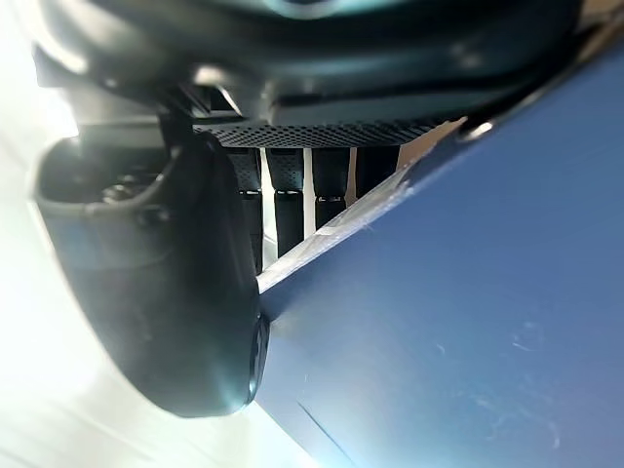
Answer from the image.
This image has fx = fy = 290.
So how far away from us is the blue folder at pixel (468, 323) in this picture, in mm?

75 millimeters

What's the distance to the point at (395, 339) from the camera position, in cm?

8.8 centimeters

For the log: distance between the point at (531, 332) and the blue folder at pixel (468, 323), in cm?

1.3 centimeters

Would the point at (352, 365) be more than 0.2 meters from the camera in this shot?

no

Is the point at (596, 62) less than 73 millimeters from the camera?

yes

